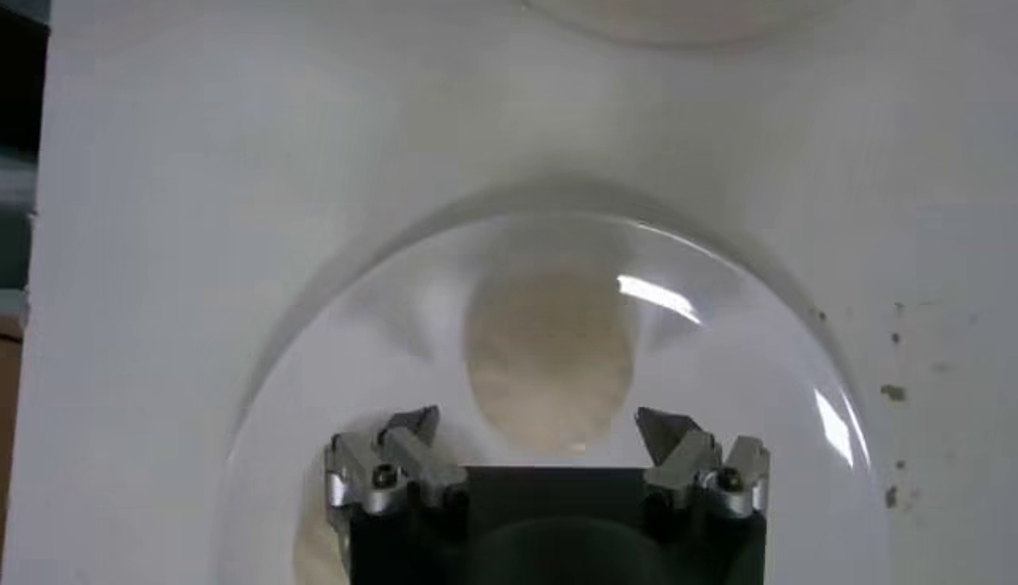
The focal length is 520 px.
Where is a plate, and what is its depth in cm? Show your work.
Pixel: (734, 366)
Endpoints: (255, 398), (850, 398)
Size in the image = 850 − 255 = 595 px
Physical size ≈ 29.1 cm
Depth = focal length × physical size ÷ size in the image = 520 × 29.1 ÷ 595 = 25.4 cm
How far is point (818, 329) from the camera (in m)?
0.272
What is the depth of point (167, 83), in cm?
25.8
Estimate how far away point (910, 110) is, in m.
0.279
